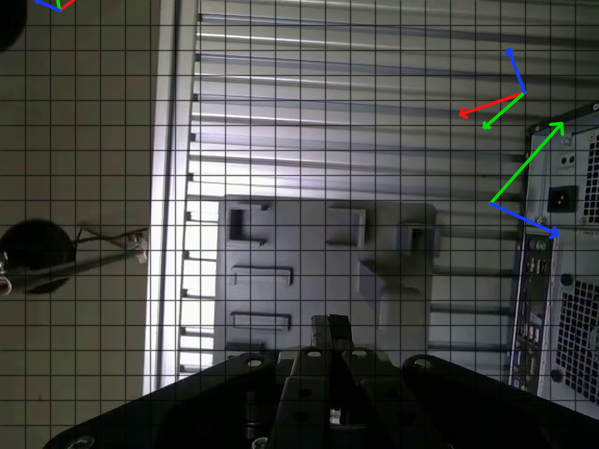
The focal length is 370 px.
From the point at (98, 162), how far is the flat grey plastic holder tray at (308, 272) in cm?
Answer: 101.8 centimeters
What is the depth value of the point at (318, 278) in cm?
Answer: 36.8 centimeters
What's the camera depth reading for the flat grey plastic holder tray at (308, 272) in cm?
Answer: 36.8 centimeters
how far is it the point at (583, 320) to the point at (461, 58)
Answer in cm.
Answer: 26.1 centimeters
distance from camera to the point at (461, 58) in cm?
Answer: 36.4 centimeters
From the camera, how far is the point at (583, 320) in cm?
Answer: 28.3 centimeters
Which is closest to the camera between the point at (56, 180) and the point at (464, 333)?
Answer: the point at (464, 333)
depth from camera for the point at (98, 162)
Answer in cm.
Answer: 113.0 centimeters
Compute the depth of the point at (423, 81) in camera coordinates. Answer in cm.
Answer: 36.6 centimeters
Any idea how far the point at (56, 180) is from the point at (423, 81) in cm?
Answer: 116.9 centimeters
